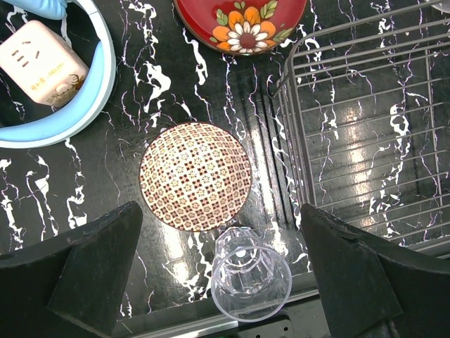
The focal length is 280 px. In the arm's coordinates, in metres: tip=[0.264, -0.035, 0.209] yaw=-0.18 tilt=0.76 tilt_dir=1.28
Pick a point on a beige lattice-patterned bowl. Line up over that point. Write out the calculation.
Beige lattice-patterned bowl: at (195, 172)
Going straight down, the gripper lands at: (210, 178)
Error right in the picture ≈ -0.014 m
Error up in the picture ≈ 0.006 m
Picture right, in the arm's axes = (cos(yaw), sin(yaw)) = (cos(-0.18), sin(-0.18)) = (0.984, -0.179)
Picture up, in the arm's axes = (-sin(yaw), cos(yaw)) = (0.179, 0.984)
Move = error right × picture right + error up × picture up = -0.014 × (0.984, -0.179) + 0.006 × (0.179, 0.984) = (-0.013, 0.008) m
New position = tip + move = (0.264, -0.035) + (-0.013, 0.008) = (0.251, -0.027) m
Length of the move = √((-0.013)² + 0.008²) = 0.015 m
Lined up before moving (within 0.02 m)? 0.015 < 0.02, so yes
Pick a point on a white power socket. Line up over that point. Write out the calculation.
White power socket: at (36, 58)
Going straight down, the gripper lands at: (210, 178)
Error right in the picture ≈ -0.165 m
Error up in the picture ≈ 0.112 m
Picture right, in the arm's axes = (cos(yaw), sin(yaw)) = (cos(-0.18), sin(-0.18)) = (0.984, -0.179)
Picture up, in the arm's axes = (-sin(yaw), cos(yaw)) = (0.179, 0.984)
Move = error right × picture right + error up × picture up = -0.165 × (0.984, -0.179) + 0.112 × (0.179, 0.984) = (-0.142, 0.140) m
New position = tip + move = (0.264, -0.035) + (-0.142, 0.140) = (0.122, 0.105) m
Length of the move = √((-0.142)² + 0.140²) = 0.199 m
Lined up before moving (within 0.02 m)? 0.199 ≥ 0.02, so no
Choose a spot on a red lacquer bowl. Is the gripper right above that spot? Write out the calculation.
Red lacquer bowl: at (249, 27)
Going straight down, the gripper lands at: (210, 178)
Error right in the picture ≈ 0.047 m
Error up in the picture ≈ 0.169 m
Picture right, in the arm's axes = (cos(yaw), sin(yaw)) = (cos(-0.18), sin(-0.18)) = (0.984, -0.179)
Picture up, in the arm's axes = (-sin(yaw), cos(yaw)) = (0.179, 0.984)
Move = error right × picture right + error up × picture up = 0.047 × (0.984, -0.179) + 0.169 × (0.179, 0.984) = (0.076, 0.158) m
New position = tip + move = (0.264, -0.035) + (0.076, 0.158) = (0.340, 0.123) m
Length of the move = √(0.076² + 0.158²) = 0.175 m
Lined up (within 0.02 m)? 0.175 ≥ 0.02, so no
